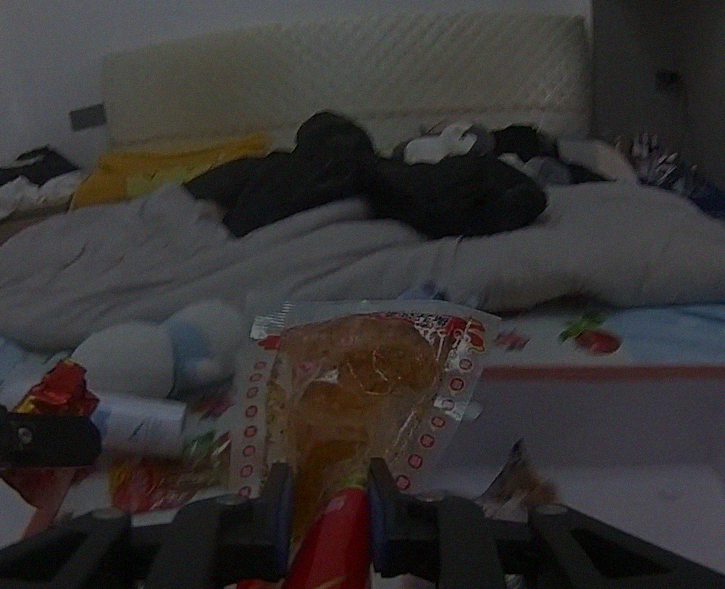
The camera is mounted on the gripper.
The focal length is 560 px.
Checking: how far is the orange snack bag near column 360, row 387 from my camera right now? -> about 16.0 centimeters
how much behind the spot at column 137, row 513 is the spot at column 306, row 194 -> about 53.0 centimeters
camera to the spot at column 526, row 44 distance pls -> about 182.1 centimeters
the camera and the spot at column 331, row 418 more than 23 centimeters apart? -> no
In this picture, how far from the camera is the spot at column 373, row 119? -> about 192.2 centimeters
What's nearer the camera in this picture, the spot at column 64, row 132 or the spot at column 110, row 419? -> the spot at column 110, row 419
